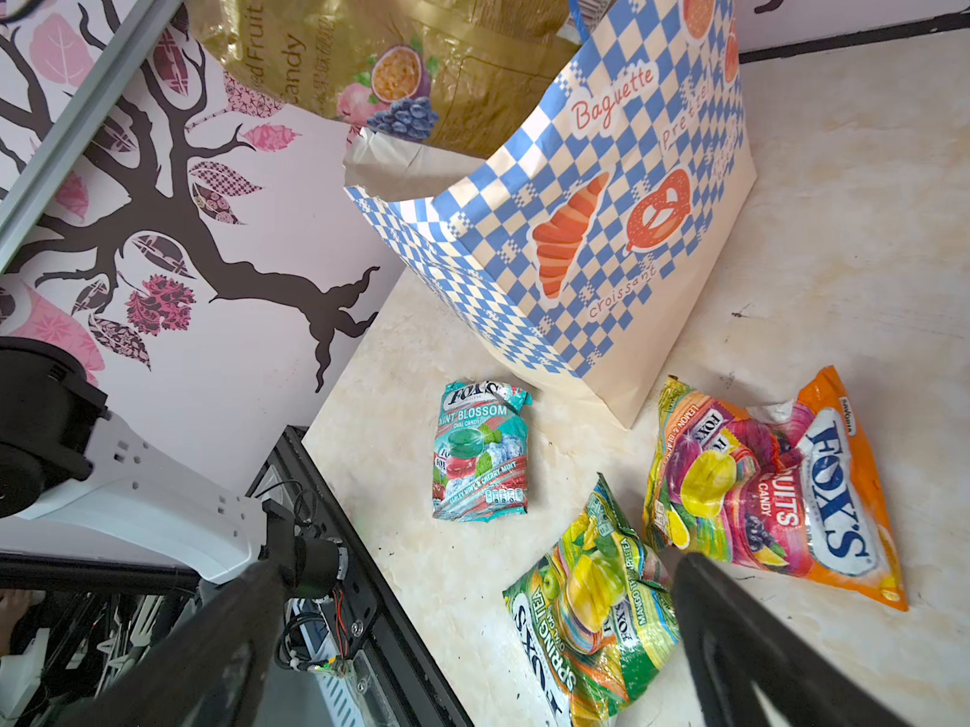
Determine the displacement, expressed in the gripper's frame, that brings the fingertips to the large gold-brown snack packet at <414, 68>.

left 3.1 cm, up 11.4 cm, forward 20.7 cm

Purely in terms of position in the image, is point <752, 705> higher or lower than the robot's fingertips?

lower

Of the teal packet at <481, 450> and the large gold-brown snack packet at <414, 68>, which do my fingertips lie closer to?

the large gold-brown snack packet

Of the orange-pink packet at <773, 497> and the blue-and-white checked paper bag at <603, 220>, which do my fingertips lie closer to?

the blue-and-white checked paper bag

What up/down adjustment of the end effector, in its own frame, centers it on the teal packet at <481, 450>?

down 19.7 cm

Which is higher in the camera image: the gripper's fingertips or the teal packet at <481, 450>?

the teal packet at <481, 450>

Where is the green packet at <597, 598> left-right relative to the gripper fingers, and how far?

right 9.2 cm

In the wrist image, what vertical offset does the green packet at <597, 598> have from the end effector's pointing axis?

down 20.3 cm

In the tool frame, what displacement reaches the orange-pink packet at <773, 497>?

right 19.0 cm, down 10.9 cm, forward 12.5 cm

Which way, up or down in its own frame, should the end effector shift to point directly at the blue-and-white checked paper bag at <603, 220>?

up

